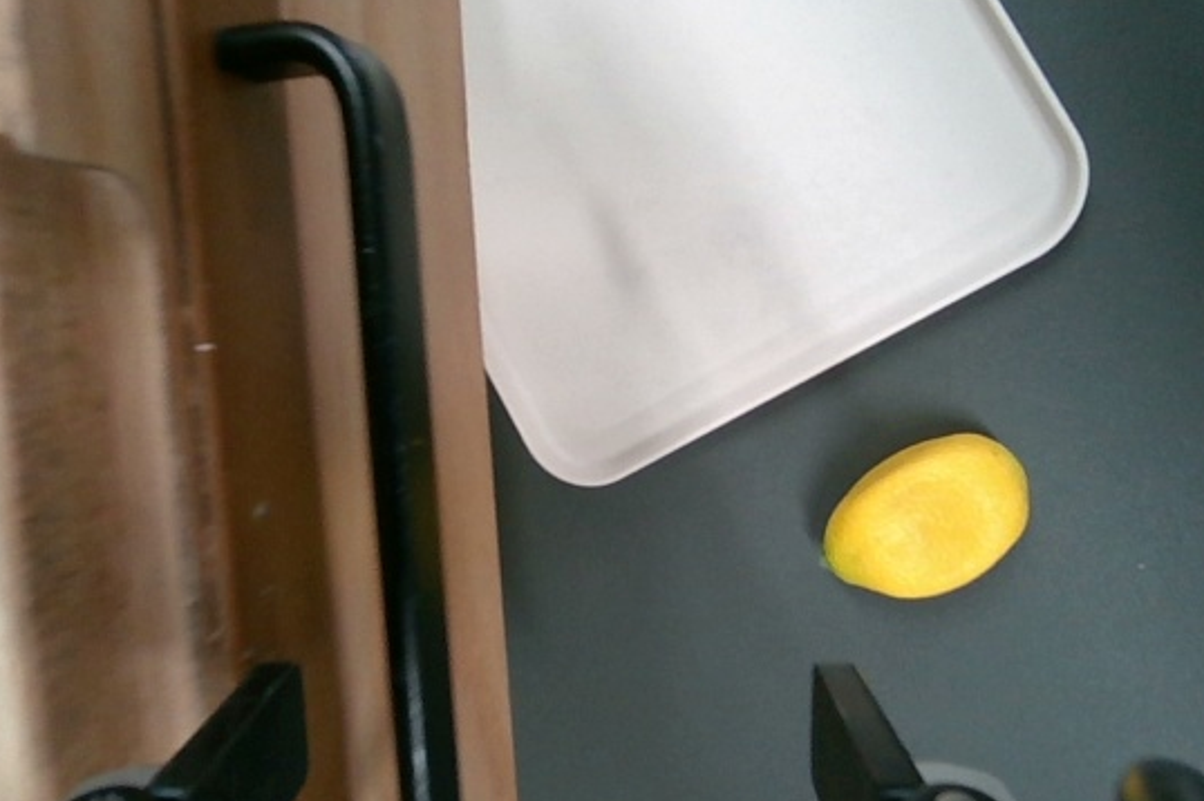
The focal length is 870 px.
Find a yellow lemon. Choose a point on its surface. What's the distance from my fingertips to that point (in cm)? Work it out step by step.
Where the fingertips would meet: pixel (549, 680), depth ≈ 15.5 cm
Yellow lemon: pixel (927, 515), depth ≈ 33.7 cm
Forward = object depth − fingertip depth = 33.7 − 15.5 = 18.2 cm
Right of the fingertips ≈ 13.7 cm
Down from the fingertips ≈ -0.1 cm
Total distance = √(forward² + right² + down²) = √(18.2² + 13.7² + (-0.1)²) = 22.8 cm
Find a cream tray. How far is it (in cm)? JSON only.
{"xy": [750, 139], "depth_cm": 37.7}
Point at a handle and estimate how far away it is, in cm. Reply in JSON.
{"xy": [392, 475], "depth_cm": 15.7}
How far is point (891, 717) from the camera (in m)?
0.392
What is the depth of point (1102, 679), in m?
0.362
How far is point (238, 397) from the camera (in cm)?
15.6
